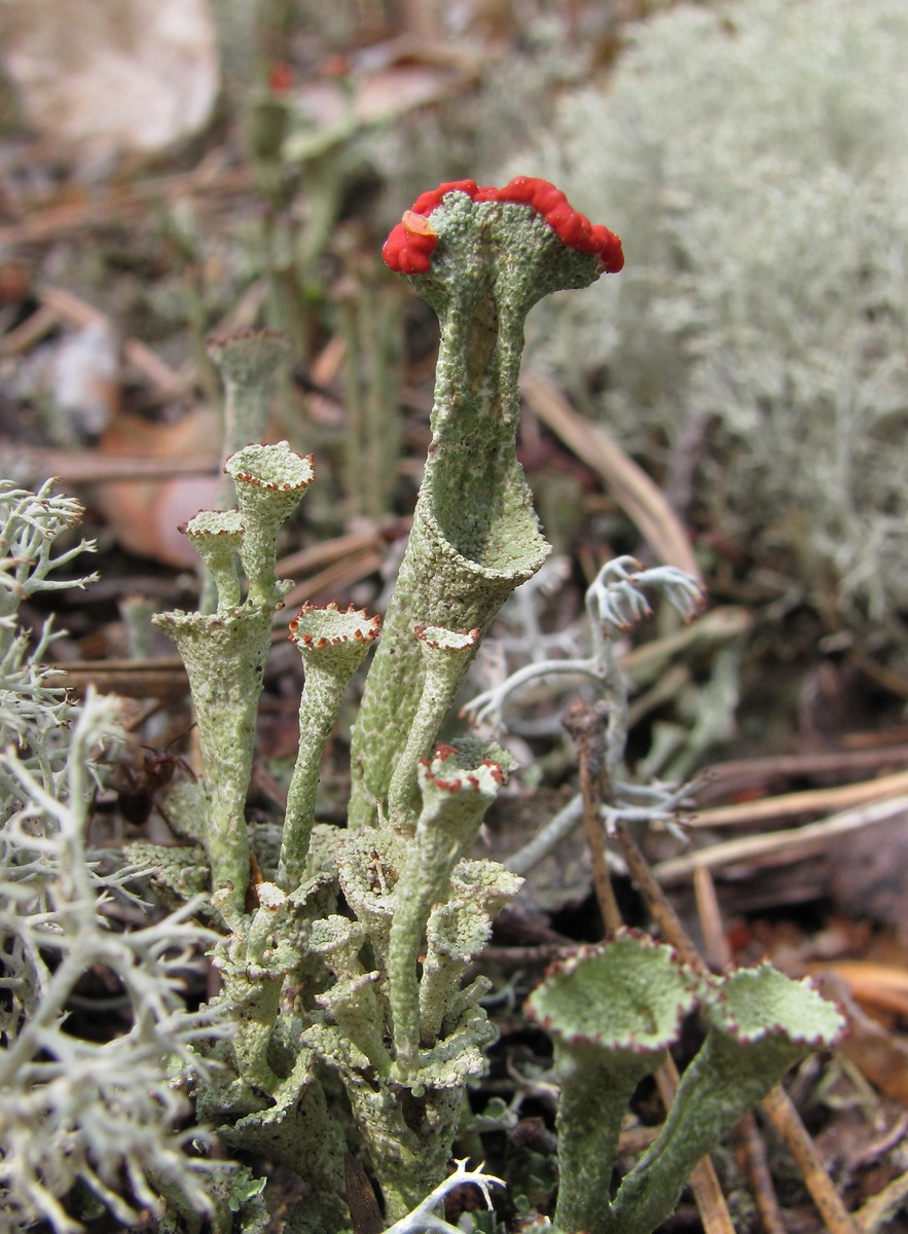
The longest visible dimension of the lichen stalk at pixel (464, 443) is 2.9 cm.
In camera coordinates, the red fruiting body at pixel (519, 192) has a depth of 6.4 cm.
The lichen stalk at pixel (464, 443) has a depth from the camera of 7.0 cm.
